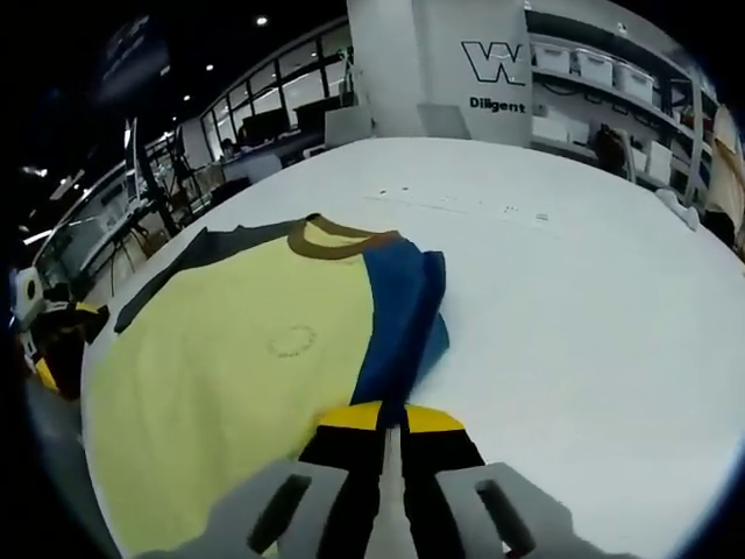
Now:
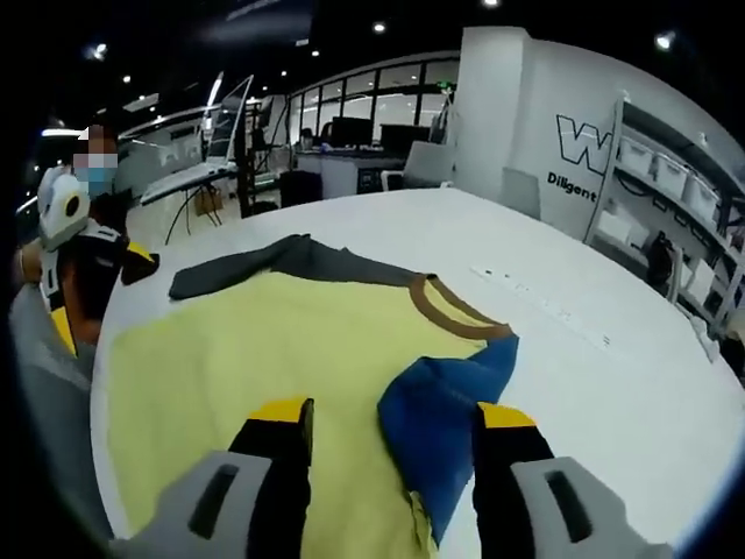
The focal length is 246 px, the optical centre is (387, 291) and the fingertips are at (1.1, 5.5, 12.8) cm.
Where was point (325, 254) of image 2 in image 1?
[221, 239]
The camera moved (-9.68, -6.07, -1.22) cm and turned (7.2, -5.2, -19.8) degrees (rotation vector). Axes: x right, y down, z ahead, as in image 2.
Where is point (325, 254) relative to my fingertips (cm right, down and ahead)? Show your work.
In image 1: (221, 239)
Lens distortion: too large to triangulate
Depth by eye ~ 34.7 cm
Right of the camera ~ -9.0 cm
Down from the camera ~ -5.4 cm
Offset = (right, down, depth) - fingertips = (-9.0, -5.4, 34.7) - (1.1, 5.5, 12.8) = (-10.1, -10.9, 21.9) cm
Would closing now pinch that exact spot? no
